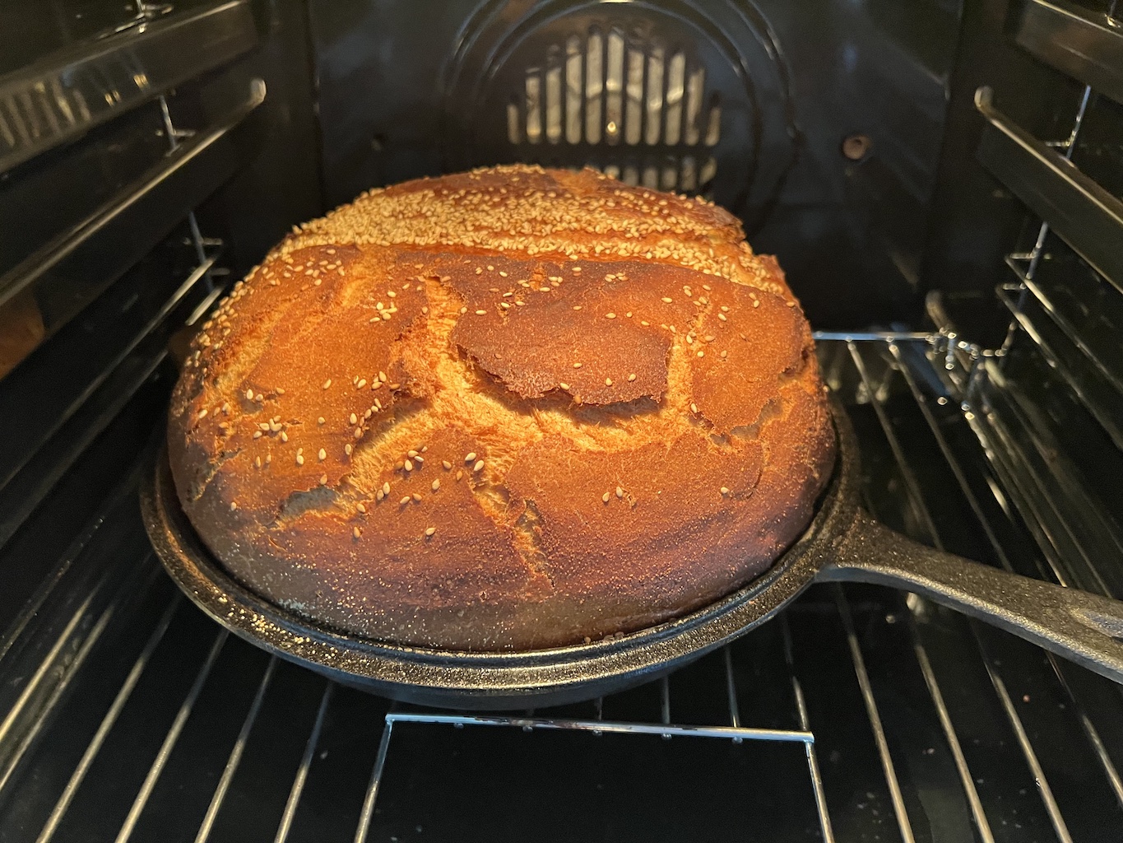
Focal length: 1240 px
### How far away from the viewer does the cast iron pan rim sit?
413 mm

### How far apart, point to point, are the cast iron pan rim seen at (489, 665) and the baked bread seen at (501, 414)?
86 mm

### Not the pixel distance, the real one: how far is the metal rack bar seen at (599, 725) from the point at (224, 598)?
142 mm

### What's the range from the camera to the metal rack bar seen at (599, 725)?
457 mm

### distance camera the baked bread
434 mm

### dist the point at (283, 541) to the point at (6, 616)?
127 mm

